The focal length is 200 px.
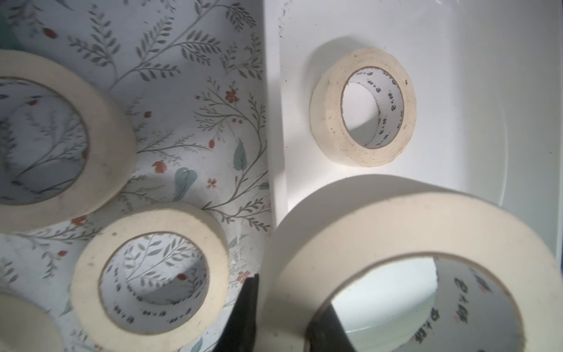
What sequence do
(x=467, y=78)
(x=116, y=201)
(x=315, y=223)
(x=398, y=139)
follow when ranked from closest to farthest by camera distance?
(x=315, y=223), (x=116, y=201), (x=398, y=139), (x=467, y=78)

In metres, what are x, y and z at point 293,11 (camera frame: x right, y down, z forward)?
(0.014, -0.168, 0.217)

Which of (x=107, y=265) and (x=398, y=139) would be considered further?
(x=398, y=139)

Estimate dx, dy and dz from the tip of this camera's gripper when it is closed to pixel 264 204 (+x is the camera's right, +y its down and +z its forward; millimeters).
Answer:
(-18, -20, 123)

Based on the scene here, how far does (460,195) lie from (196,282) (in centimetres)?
22.3

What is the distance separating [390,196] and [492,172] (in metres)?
0.35

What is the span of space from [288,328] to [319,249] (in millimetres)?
29

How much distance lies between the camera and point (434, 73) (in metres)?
0.27

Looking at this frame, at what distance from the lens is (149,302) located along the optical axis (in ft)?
0.63

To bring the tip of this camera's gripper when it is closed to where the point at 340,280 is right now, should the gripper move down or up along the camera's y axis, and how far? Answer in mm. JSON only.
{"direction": "up", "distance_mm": 17}

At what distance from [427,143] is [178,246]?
0.33m

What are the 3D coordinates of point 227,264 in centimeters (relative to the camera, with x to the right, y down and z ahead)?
(-4.7, 7.4, 17.5)

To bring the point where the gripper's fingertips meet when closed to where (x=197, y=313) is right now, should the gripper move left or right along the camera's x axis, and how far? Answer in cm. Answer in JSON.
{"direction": "left", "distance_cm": 7.2}

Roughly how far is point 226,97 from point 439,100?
11.43 inches

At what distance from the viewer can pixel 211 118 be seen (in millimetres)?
200

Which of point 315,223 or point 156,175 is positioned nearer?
point 315,223

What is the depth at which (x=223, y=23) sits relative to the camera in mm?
199

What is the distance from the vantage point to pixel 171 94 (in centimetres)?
18.9

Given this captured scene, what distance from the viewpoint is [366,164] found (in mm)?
210

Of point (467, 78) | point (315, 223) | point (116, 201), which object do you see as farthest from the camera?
point (467, 78)

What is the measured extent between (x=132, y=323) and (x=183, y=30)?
9.82 inches

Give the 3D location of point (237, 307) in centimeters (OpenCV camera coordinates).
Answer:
(-1.6, 4.6, 7.4)

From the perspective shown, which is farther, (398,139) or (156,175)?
(398,139)

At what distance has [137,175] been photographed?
184 mm

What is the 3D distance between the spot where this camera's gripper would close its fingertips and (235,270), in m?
0.14

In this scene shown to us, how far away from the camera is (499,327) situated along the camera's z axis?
79 millimetres

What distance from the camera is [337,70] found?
19.5 cm
